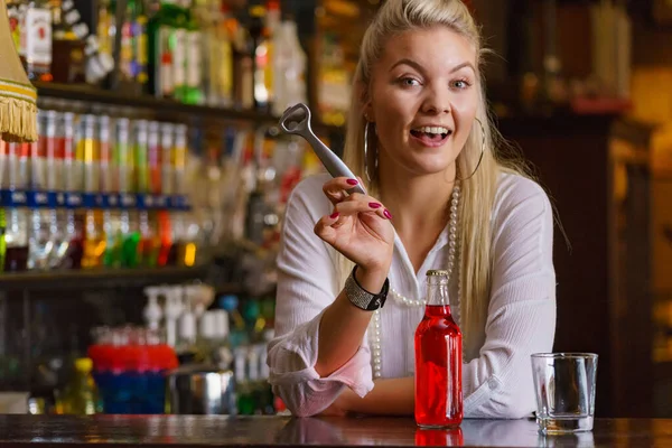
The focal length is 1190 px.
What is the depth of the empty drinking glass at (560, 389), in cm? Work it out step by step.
Endpoints: (563, 352), (563, 434)
Real span ≈ 11.1 cm
Span in the image = 434 - 352 = 82 px
Distance from the camera = focal length · real span / span in the image = 1190 · 11.1 / 82 = 161.1 cm
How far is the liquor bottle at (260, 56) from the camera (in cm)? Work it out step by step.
Endpoints: (259, 3), (262, 108)
Real span ≈ 37.1 cm
Span in the image = √((262 - 259)² + (108 - 3)²) = 105 px
Distance from the camera = focal length · real span / span in the image = 1190 · 37.1 / 105 = 420.5 cm
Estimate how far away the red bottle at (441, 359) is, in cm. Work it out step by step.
Endpoints: (438, 269), (438, 428)
Real span ≈ 21.9 cm
Span in the image = 428 - 269 = 159 px
Distance from the camera = focal length · real span / span in the image = 1190 · 21.9 / 159 = 163.9 cm
